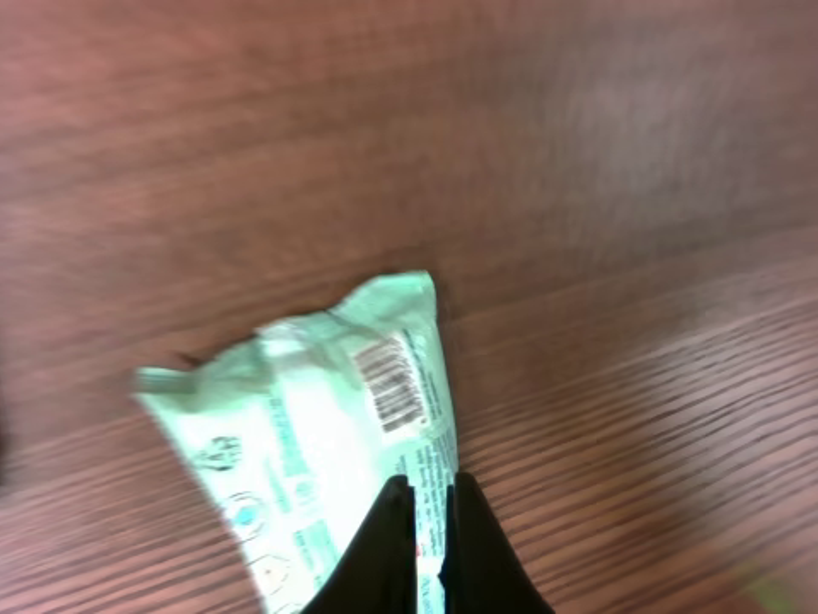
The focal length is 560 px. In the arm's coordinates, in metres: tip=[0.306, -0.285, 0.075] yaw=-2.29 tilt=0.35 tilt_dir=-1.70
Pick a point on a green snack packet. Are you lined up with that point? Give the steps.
Green snack packet: at (309, 417)
Spot straight below the gripper: (363, 371)
Offset right in the picture: about -0.016 m
Offset up in the picture: about -0.011 m
Picture right, in the arm's axes = (cos(yaw), sin(yaw)) = (cos(-2.29), sin(-2.29)) = (-0.659, -0.752)
Picture up, in the arm's axes = (-sin(yaw), cos(yaw)) = (0.752, -0.659)
Move = offset right * picture right + offset up * picture up = -0.016 * (-0.659, -0.752) + (-0.011) * (0.752, -0.659) = (0.002, 0.019) m
Target = tip + move = (0.306, -0.285) + (0.002, 0.019) = (0.308, -0.266) m
Length of the move = sqrt(0.002^2 + 0.019^2) = 0.019 m
Lined up (within 0.02 m)? 0.019 < 0.02, so yes
